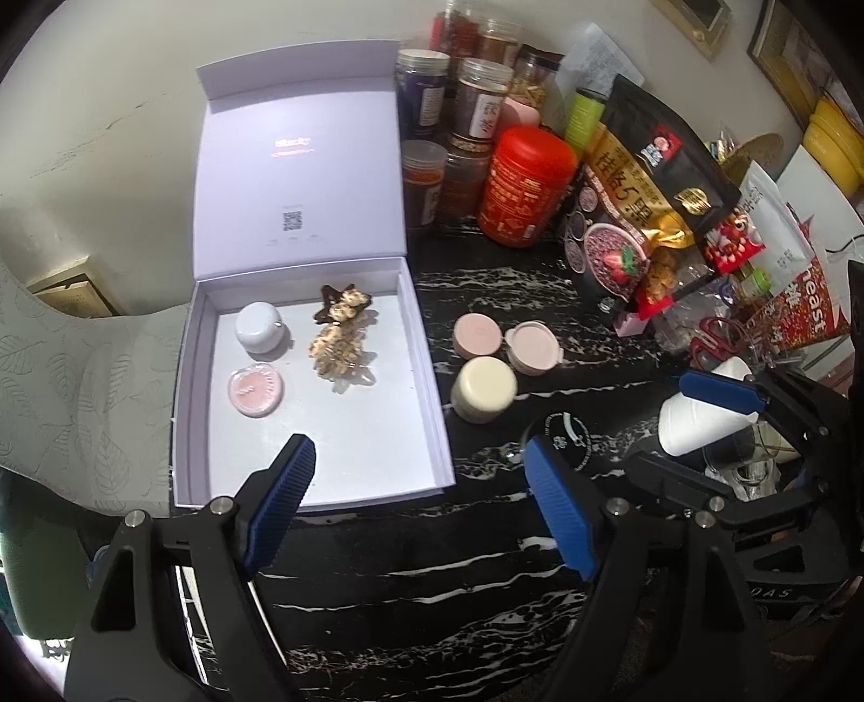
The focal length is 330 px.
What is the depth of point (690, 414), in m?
0.284
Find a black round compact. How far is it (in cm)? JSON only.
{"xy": [567, 438], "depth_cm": 28.5}
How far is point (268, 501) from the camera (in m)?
0.075
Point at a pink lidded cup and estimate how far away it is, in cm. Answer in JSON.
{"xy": [532, 347], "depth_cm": 34.3}
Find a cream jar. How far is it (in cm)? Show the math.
Pixel: (485, 389)
Edge pixels: (457, 415), (507, 365)
Size in pixels = sqrt((507 - 457)^2 + (415 - 365)^2) = 71 px
Real size ≈ 6.4 cm
Depth = focal length * real size / size in pixels = 330 * 6.4 / 71 = 29.7 cm
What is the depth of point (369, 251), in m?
0.318
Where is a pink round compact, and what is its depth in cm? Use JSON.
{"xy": [255, 390], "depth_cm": 28.6}
